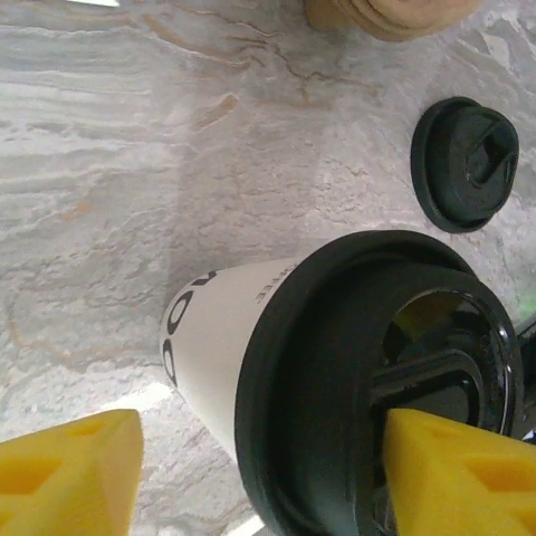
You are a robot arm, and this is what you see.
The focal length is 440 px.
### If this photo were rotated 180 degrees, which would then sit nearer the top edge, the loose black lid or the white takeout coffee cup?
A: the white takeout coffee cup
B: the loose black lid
A

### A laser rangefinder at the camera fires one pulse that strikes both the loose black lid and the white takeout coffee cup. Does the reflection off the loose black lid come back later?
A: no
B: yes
B

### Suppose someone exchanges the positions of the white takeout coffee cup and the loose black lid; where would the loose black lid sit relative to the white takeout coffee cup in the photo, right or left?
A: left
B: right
A

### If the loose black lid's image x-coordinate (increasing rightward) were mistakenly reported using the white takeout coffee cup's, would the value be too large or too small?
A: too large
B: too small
B

